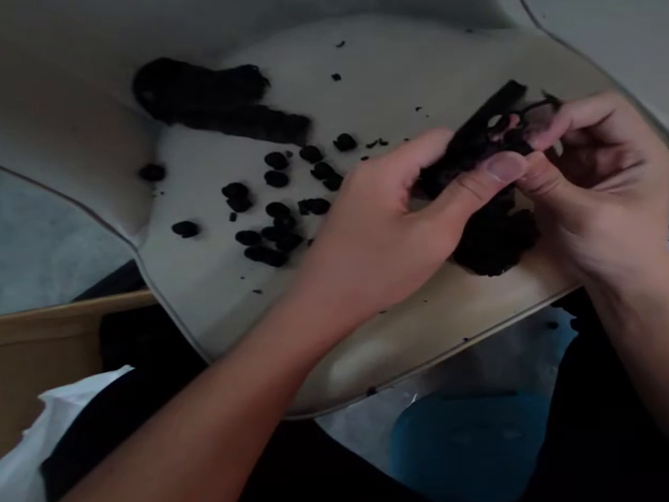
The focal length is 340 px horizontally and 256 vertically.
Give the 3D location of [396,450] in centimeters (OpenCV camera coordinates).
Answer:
(12.0, 50.4, 64.8)

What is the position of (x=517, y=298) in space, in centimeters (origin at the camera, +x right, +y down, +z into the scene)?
(14.3, 5.0, 24.2)

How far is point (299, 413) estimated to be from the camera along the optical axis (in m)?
0.283

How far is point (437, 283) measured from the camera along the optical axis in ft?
0.823

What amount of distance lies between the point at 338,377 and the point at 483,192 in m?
0.224

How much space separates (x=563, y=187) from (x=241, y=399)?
18.9 cm

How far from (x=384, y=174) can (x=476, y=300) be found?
16.8 centimetres

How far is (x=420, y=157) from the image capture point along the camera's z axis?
0.144m

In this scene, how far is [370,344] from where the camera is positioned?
10.57 inches

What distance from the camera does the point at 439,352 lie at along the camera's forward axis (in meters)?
0.260

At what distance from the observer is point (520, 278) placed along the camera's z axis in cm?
23.6

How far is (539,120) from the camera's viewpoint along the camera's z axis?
0.121m

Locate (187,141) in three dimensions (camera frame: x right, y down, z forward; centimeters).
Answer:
(-13.0, -13.4, 35.0)

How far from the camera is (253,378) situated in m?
0.156

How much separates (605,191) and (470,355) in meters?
0.616

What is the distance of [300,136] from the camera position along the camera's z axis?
312 millimetres
